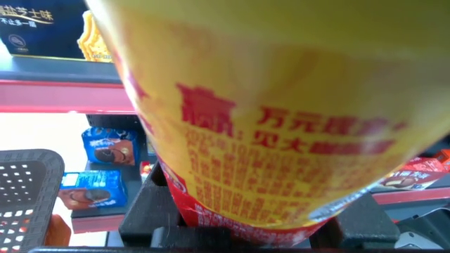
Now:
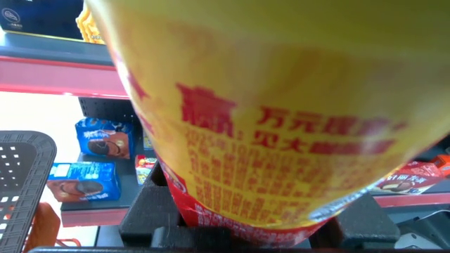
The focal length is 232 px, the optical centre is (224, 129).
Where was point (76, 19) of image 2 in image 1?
[78, 40]
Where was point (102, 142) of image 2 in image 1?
[107, 150]
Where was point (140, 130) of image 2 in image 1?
[144, 136]
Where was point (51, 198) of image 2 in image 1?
[62, 208]
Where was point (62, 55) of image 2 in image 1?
[66, 75]
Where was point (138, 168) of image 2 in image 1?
[143, 174]
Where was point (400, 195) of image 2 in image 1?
[404, 191]
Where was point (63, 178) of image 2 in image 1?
[72, 187]
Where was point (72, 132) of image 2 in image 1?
[79, 143]
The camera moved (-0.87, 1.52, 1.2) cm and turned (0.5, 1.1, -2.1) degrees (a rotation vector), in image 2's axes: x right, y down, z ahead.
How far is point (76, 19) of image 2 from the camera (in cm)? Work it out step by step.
Match in image 1: (78, 40)
Lens distortion: small
Without the rotation = (78, 40) rotated by (-0.5, -1.1, 2.1) degrees = (76, 36)
Shift in y = 36 - 19 = 17 px
Pixels from centre = 36 - 129 = -93 px
Depth = (focal length * move down - pixels from centre * move ahead) / shift = (232 * 1.52 - (-93) * 1.2) / 17 = (352.64 - (-111.6)) / 17 = 464.24 / 17 = 27.3 cm
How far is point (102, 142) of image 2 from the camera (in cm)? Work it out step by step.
Match in image 1: (107, 150)
Lens distortion: small
Without the rotation = (107, 150) rotated by (-0.5, -1.1, 2.1) degrees = (101, 148)
Shift in y = 148 - 142 = 6 px, too small to triangulate
Estimated depth ~ 56.8 cm
